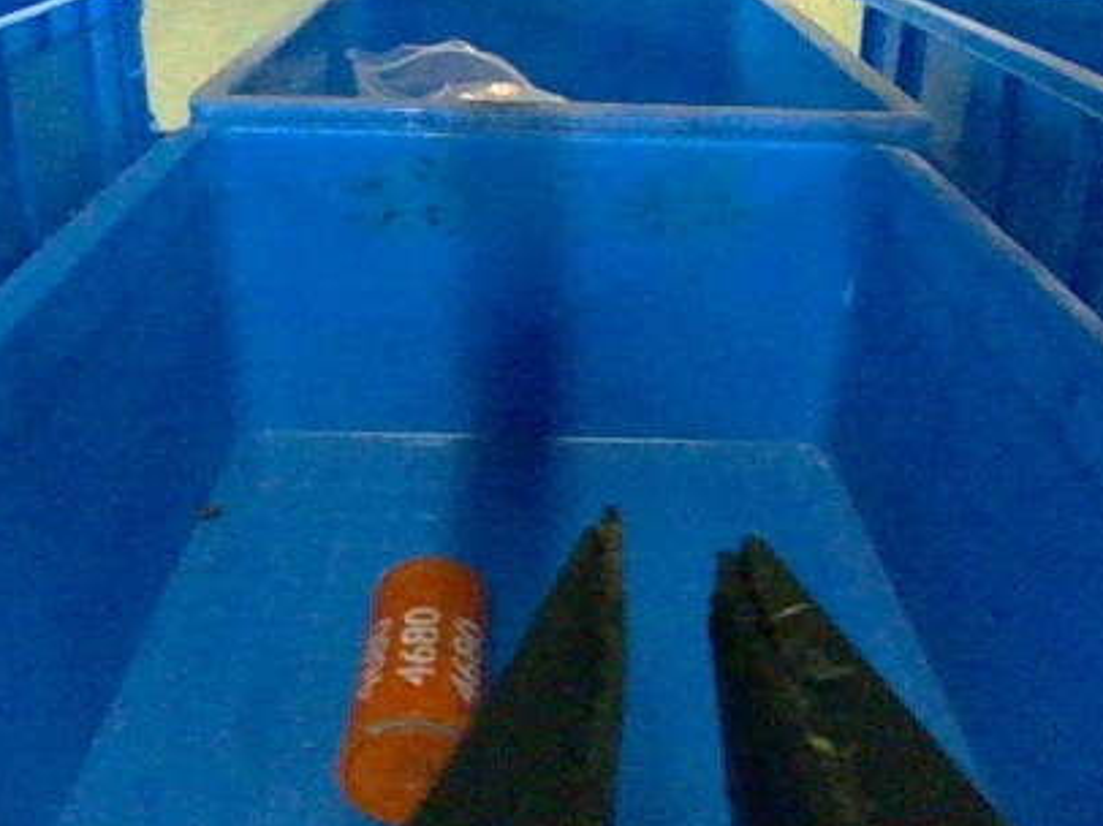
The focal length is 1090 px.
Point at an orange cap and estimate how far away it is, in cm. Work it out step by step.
Pixel: (411, 683)
Edges: (389, 824), (445, 558)
Span in the image = sqrt((445 - 389)^2 + (824 - 558)^2) = 272 px
Physical span ≈ 8.8 cm
Depth = focal length * physical span / span in the image = 1090 * 8.8 / 272 = 35.3 cm
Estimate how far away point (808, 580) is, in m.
0.455
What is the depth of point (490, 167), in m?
0.489
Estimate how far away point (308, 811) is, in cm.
35.1
